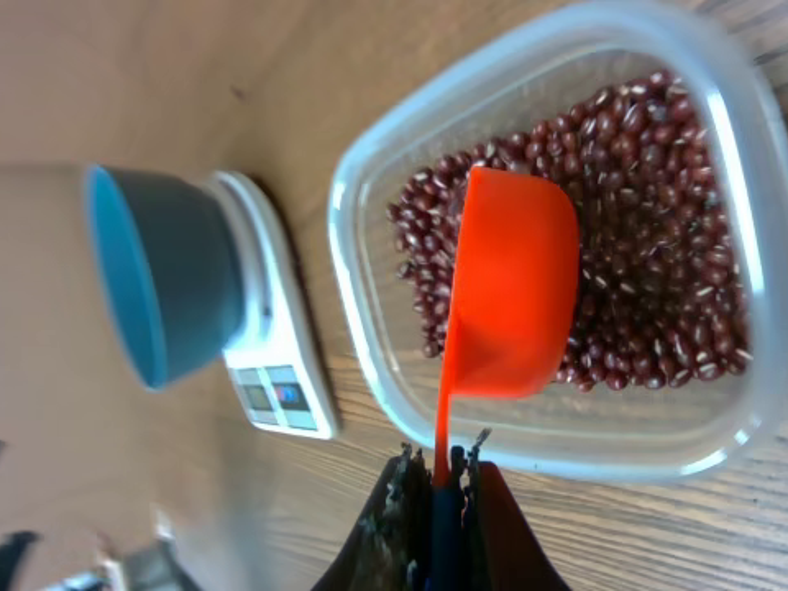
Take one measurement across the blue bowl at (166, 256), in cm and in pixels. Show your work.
True size ≈ 13.6 cm
Edge pixels: (142, 172), (198, 366)
Size in the image = √((198 − 142)² + (366 − 172)²) = 202 px
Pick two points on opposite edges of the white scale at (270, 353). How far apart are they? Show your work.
True size ≈ 21.5 cm
Edge pixels: (222, 173), (292, 434)
Size in the image = √((292 − 222)² + (434 − 173)²) = 270 px
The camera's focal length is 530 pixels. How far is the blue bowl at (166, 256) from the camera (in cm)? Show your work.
Depth = focal length × true size ÷ size in the image = 530 × 13.6 ÷ 202 = 35.7 cm
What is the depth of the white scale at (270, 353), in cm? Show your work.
Depth = focal length × true size ÷ size in the image = 530 × 21.5 ÷ 270 = 42.2 cm
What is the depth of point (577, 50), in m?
0.125
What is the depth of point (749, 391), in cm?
10.7
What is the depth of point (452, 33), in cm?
24.3
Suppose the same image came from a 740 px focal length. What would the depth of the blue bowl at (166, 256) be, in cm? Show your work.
Depth = focal length × true size ÷ size in the image = 740 × 13.6 ÷ 202 = 49.8 cm
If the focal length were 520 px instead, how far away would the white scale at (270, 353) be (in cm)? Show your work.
Depth = focal length × true size ÷ size in the image = 520 × 21.5 ÷ 270 = 41.4 cm
